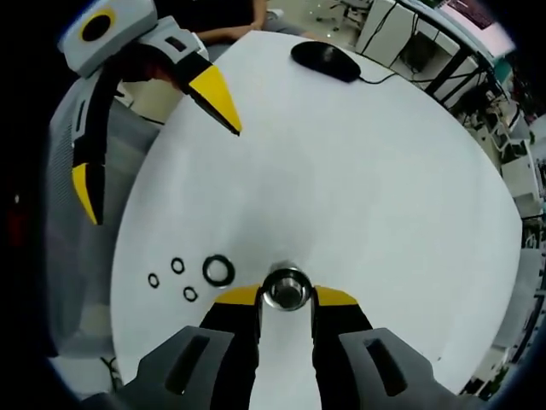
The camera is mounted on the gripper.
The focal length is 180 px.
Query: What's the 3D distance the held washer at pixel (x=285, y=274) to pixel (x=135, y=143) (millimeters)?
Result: 255 mm
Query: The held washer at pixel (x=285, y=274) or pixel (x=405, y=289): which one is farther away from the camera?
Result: pixel (x=405, y=289)
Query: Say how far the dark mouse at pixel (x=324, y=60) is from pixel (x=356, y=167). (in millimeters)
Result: 170 mm
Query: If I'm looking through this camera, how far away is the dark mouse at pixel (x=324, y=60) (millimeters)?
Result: 191 mm
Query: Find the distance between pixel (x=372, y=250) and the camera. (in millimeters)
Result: 175 mm
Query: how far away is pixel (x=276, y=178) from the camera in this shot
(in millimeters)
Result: 186 mm
